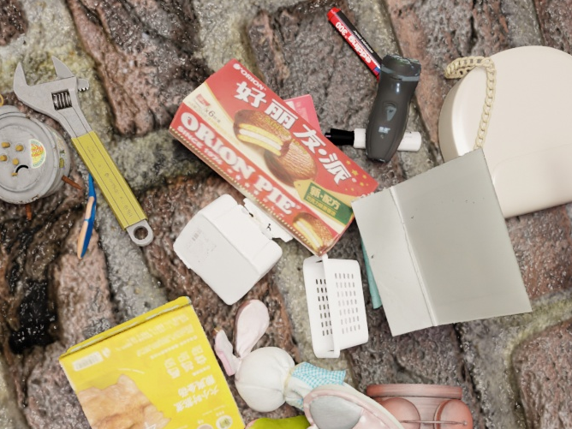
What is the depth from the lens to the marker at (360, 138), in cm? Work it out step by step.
Edges: (325, 136), (421, 142)
True size across the line of sight ≈ 12.5 cm
Apparent size = sqrt((421 - 325)^2 + (142 - 136)^2) = 96 px
Focal length ≈ 790 px
Distance = focal length * true size / apparent size = 790 * 12.5 / 96 = 102.9 cm
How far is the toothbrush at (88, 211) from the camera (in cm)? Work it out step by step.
Edges: (93, 177), (80, 258)
True size across the line of sight ≈ 10.1 cm
Apparent size = sqrt((93 - 80)^2 + (258 - 177)^2) = 82 px
Distance = focal length * true size / apparent size = 790 * 10.1 / 82 = 97.3 cm
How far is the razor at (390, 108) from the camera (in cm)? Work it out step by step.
Edges: (403, 57), (378, 161)
True size across the line of sight ≈ 13.6 cm
Apparent size = sqrt((403 - 378)^2 + (161 - 57)^2) = 107 px
Distance = focal length * true size / apparent size = 790 * 13.6 / 107 = 100.4 cm
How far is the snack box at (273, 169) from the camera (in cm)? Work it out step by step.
Edges: (195, 88), (353, 221)
True size across the line of sight ≈ 24.6 cm
Apparent size = sqrt((353 - 195)^2 + (221 - 88)^2) = 207 px
Distance = focal length * true size / apparent size = 790 * 24.6 / 207 = 93.9 cm
